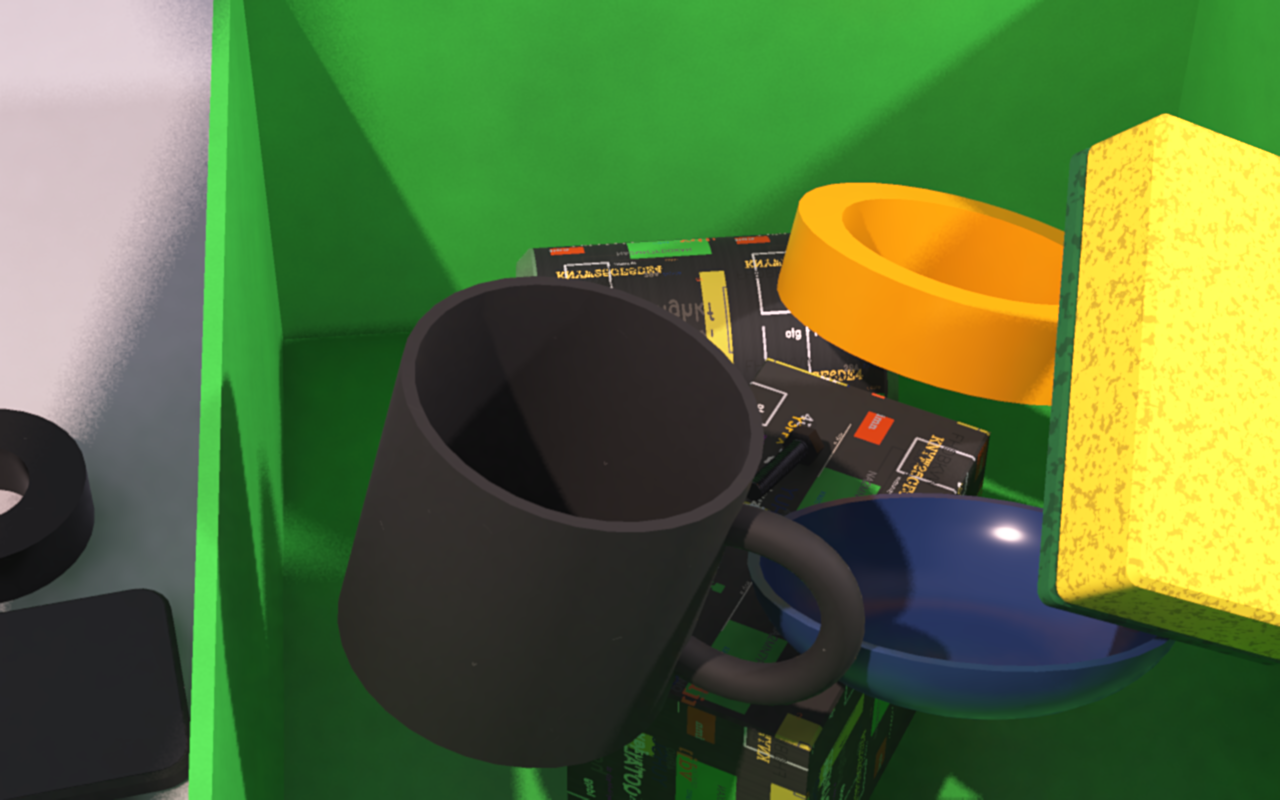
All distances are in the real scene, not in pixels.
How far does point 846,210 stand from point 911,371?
0.07 metres

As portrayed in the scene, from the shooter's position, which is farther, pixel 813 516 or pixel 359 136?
pixel 359 136

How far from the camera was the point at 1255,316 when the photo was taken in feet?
1.96

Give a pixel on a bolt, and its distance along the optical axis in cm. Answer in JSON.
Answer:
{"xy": [786, 460], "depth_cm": 69.5}

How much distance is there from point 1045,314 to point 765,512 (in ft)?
0.48

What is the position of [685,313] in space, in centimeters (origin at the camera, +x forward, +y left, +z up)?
(76.8, -1.3, 2.5)

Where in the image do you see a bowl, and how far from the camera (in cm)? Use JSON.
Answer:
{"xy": [955, 609], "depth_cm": 67.1}

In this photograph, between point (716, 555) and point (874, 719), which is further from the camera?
point (874, 719)

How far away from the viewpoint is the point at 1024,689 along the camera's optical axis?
590mm

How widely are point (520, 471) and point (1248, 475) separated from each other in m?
0.18

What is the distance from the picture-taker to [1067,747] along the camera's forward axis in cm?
74.1

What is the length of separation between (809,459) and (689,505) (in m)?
0.09

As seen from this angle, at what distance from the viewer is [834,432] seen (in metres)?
0.72

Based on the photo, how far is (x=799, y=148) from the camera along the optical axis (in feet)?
2.72

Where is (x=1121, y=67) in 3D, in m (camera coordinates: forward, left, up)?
(0.819, -0.151, 0.104)

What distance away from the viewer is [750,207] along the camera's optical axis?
844 mm

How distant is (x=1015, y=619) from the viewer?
2.187 ft

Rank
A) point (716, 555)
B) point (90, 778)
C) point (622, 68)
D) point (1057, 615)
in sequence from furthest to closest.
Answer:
point (622, 68)
point (90, 778)
point (1057, 615)
point (716, 555)

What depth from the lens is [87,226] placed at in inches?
35.77
